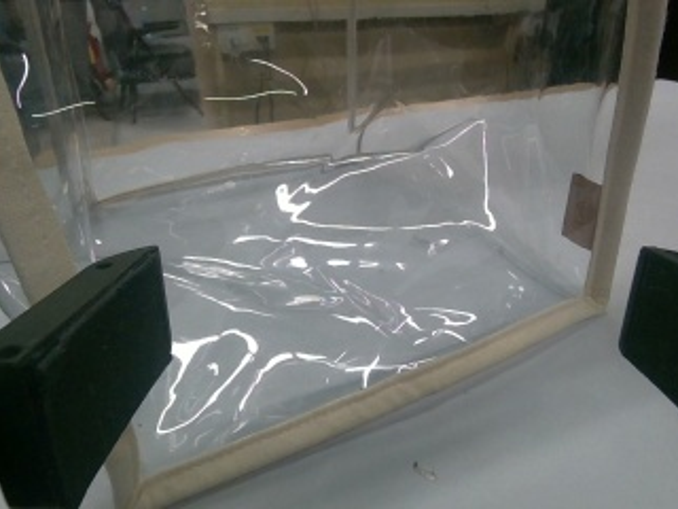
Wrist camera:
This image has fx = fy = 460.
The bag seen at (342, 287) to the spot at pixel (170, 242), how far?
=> I'd say 10.9 centimeters.
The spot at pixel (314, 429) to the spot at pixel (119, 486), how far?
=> I'd say 6.1 centimeters.
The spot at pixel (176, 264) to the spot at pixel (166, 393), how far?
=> I'd say 9.3 centimeters.
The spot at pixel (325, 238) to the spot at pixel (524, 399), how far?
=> I'd say 14.2 centimeters.
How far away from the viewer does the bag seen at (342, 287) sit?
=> It's about 22.8 centimeters away.
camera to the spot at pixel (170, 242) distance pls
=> Estimated at 26.6 centimeters.
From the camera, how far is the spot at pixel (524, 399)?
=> It's 16.5 centimeters away.
